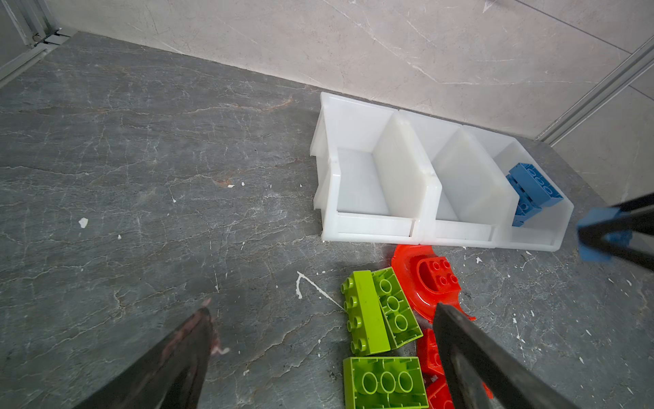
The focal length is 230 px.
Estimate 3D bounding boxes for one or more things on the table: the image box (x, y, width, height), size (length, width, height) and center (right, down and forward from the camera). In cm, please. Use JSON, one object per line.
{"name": "green toy block", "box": [341, 271, 49, 85], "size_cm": [6.2, 2.8, 3.3], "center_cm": [2.9, 9.5, 21.7]}

